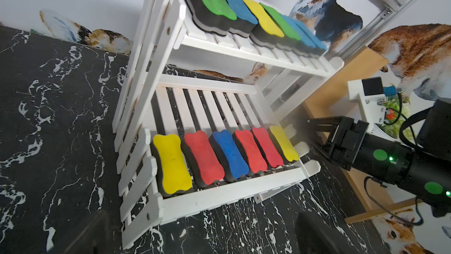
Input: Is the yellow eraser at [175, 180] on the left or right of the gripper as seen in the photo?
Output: left
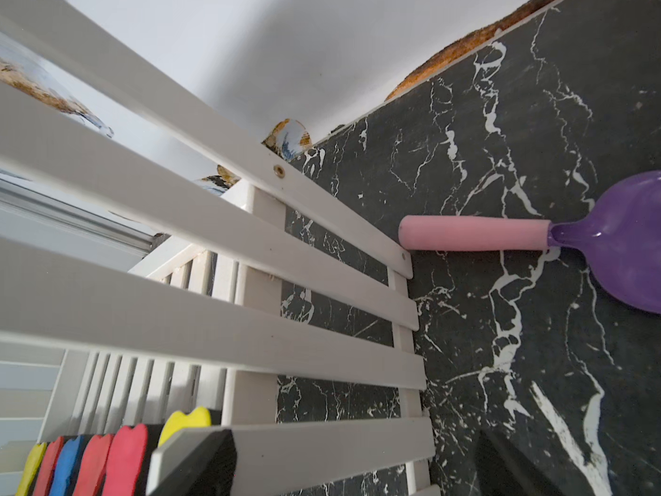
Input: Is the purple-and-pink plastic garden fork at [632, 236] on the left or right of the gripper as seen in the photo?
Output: right
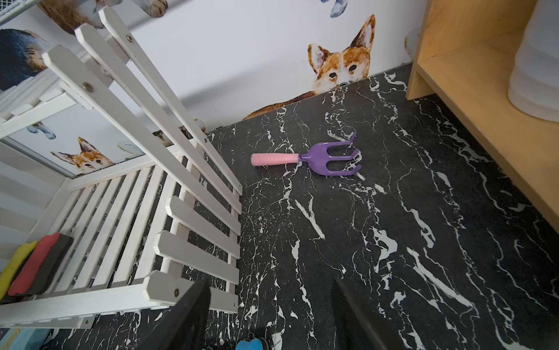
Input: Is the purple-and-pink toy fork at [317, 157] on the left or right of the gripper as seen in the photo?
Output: right
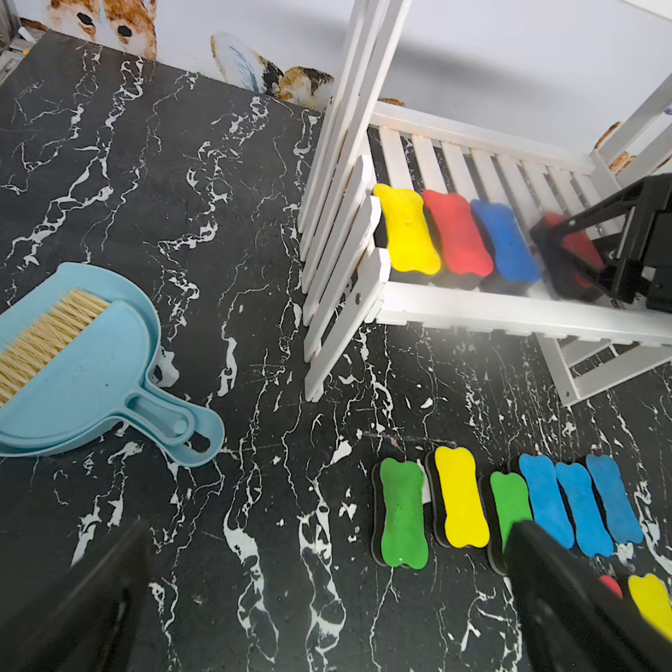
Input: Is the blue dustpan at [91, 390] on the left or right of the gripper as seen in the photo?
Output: left
